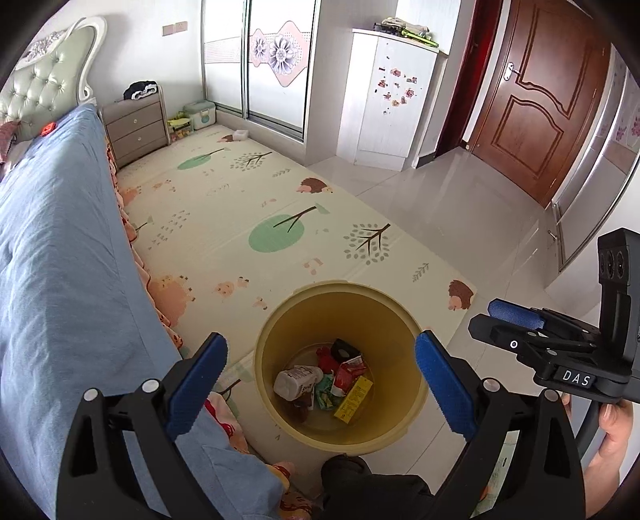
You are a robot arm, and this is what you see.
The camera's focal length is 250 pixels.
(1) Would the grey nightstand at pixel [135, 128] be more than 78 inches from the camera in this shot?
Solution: no
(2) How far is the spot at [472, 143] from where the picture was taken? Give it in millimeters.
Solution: 1695 millimeters
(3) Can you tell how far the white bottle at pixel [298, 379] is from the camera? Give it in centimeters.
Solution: 42.6 centimeters
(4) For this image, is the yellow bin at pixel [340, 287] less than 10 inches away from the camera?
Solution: no
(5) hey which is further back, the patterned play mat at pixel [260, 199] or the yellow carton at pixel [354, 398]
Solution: the patterned play mat
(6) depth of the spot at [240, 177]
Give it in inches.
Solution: 41.9 inches
